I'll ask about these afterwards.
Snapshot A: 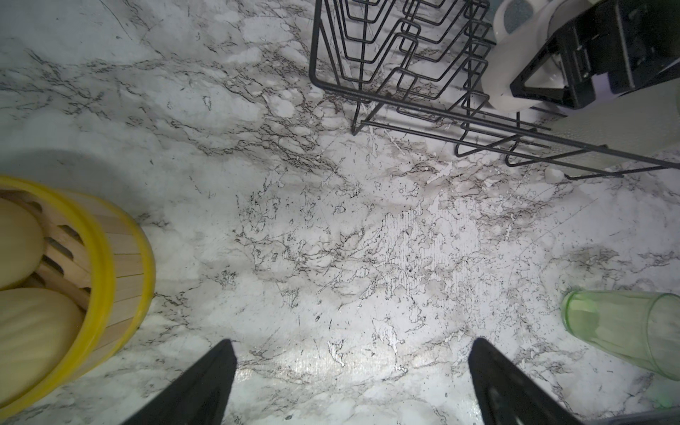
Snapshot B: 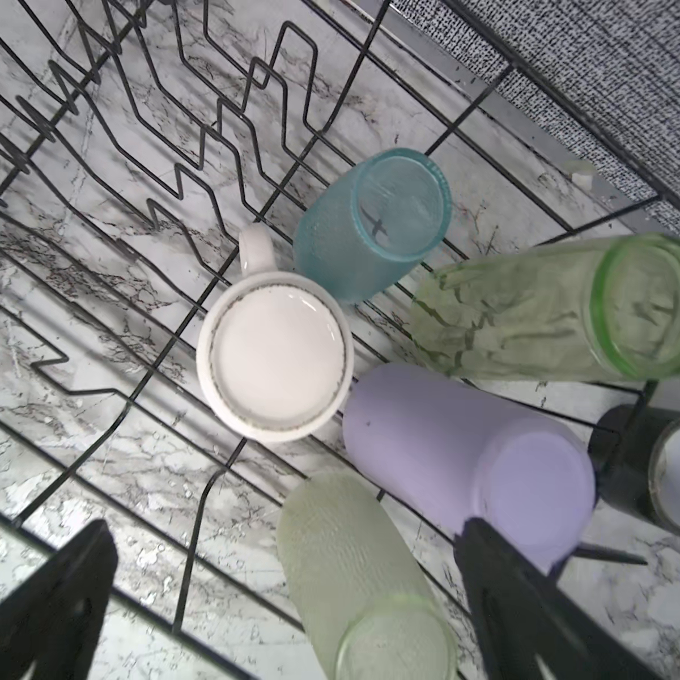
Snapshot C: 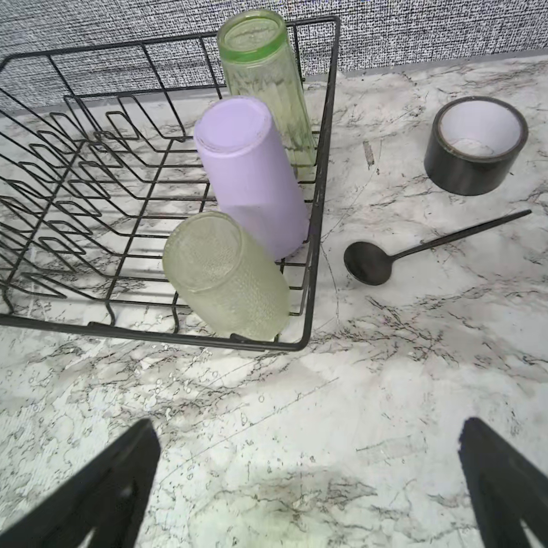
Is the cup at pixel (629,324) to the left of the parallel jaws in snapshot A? No.
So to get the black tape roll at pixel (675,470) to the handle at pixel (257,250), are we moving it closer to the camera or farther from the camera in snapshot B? closer
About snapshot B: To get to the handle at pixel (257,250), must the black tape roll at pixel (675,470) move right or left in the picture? left
